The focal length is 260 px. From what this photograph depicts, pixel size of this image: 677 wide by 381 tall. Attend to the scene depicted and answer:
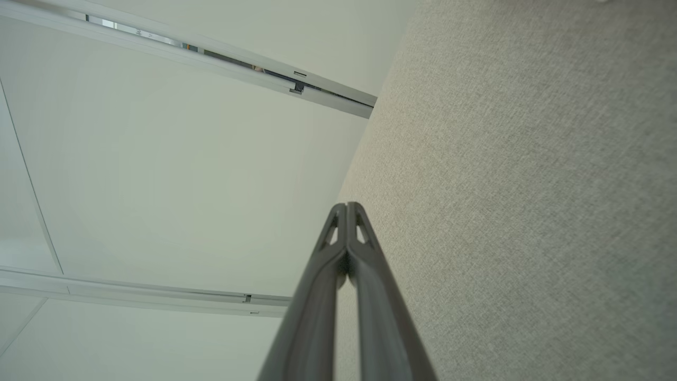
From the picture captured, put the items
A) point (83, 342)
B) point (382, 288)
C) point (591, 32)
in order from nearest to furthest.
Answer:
point (382, 288)
point (591, 32)
point (83, 342)

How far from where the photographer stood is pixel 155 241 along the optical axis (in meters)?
1.016

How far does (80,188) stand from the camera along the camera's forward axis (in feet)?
2.815

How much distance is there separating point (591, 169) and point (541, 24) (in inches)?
4.22

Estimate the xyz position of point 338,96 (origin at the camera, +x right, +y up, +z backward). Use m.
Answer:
(0.002, 0.286, -0.797)

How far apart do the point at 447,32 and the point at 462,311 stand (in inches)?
10.69

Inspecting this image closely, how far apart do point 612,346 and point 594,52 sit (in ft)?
0.503

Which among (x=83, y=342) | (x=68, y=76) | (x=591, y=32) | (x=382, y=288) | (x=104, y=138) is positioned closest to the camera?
(x=382, y=288)

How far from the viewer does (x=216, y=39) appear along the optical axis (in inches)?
26.67

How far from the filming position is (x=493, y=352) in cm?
16.7

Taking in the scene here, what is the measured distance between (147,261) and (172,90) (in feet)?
2.428

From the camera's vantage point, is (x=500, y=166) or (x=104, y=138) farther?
(x=104, y=138)

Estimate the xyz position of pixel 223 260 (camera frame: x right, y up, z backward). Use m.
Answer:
(-0.487, -0.299, -1.110)

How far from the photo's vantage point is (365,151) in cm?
43.3

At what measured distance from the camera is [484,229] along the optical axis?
0.185 metres

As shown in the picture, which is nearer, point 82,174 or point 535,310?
point 535,310

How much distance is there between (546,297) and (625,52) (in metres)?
0.135

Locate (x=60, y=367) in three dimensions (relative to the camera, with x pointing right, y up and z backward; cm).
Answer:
(-114.1, -72.9, -99.2)

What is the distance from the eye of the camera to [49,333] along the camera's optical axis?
1013 millimetres

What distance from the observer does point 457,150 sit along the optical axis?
223 millimetres

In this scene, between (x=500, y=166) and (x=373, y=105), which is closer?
(x=500, y=166)

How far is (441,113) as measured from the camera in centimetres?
25.1

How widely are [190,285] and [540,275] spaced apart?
1342 millimetres
